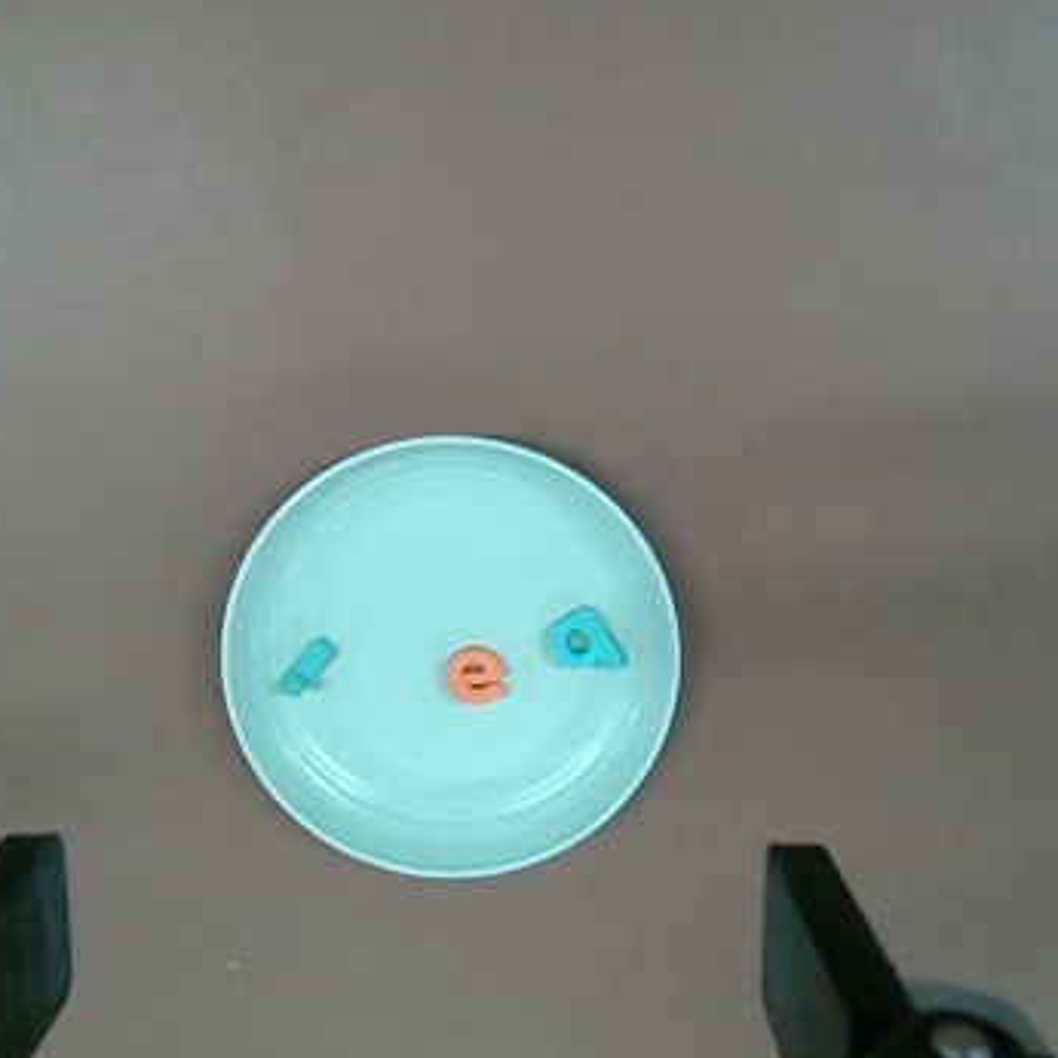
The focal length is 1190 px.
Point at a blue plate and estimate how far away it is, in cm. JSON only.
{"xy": [430, 547], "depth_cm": 52.6}
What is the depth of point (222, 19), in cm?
50.0
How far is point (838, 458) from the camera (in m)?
0.524
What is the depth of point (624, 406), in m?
0.521
